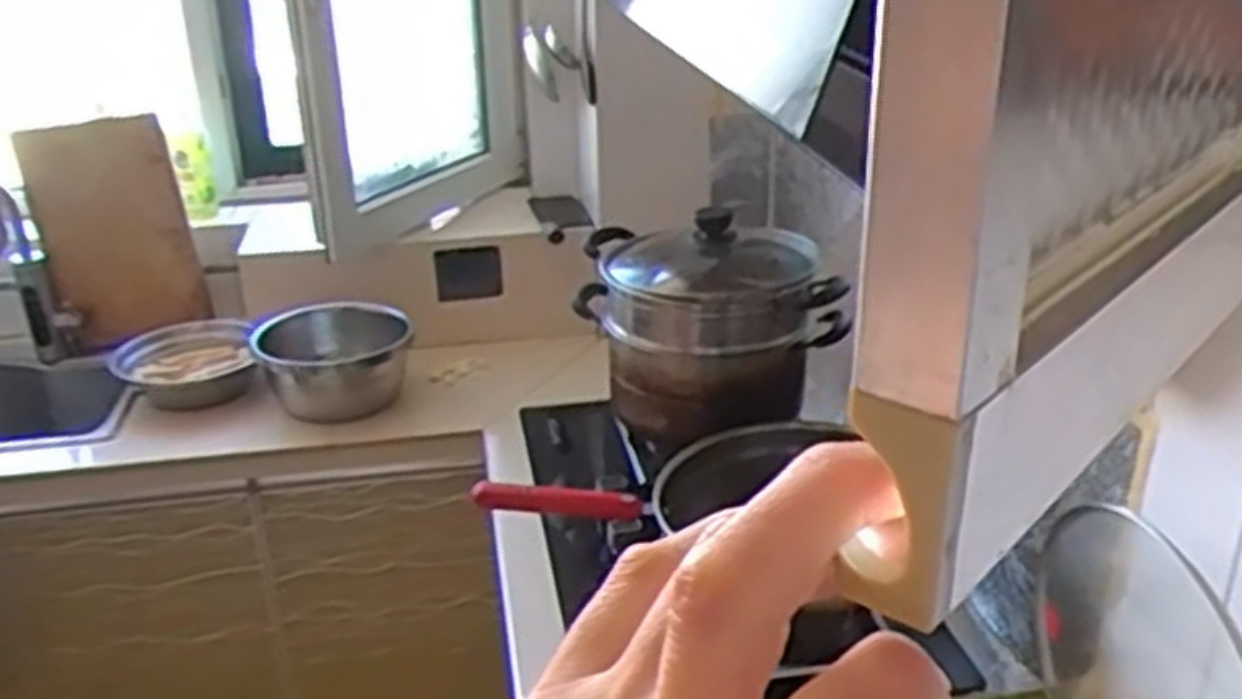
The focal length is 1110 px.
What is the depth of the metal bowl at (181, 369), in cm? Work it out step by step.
Opposite edges: (107, 361), (250, 334)
Actual size ~ 23.6 cm
Size in the image = sqrt((250 - 107)**2 + (361 - 334)**2) = 146 px
Distance = focal length * actual size / size in the image = 1110 * 23.6 / 146 = 179.4 cm
